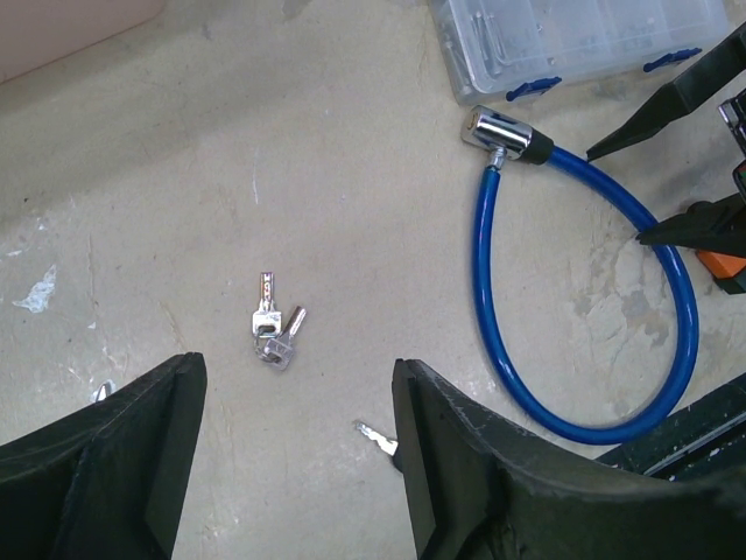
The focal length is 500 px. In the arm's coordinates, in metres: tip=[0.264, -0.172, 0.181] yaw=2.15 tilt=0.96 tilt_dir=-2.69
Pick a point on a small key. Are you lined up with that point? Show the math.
Small key: pixel (267, 317)
Going straight down, the gripper lands at: (259, 351)
Offset right in the picture ≈ 0.004 m
Offset up in the picture ≈ 0.021 m
Picture right, in the arm's axes = (cos(yaw), sin(yaw)) = (cos(2.15), sin(2.15)) = (-0.547, 0.837)
Picture up, in the arm's axes = (-sin(yaw), cos(yaw)) = (-0.837, -0.547)
Move = offset right * picture right + offset up * picture up = 0.004 * (-0.547, 0.837) + 0.021 * (-0.837, -0.547) = (-0.020, -0.008) m
Goal = tip + move = (0.264, -0.172) + (-0.020, -0.008) = (0.244, -0.180) m
Distance to move = sqrt((-0.020)^2 + (-0.008)^2) = 0.022 m
Lined up (within 0.02 m)? 0.022 >= 0.02, so no
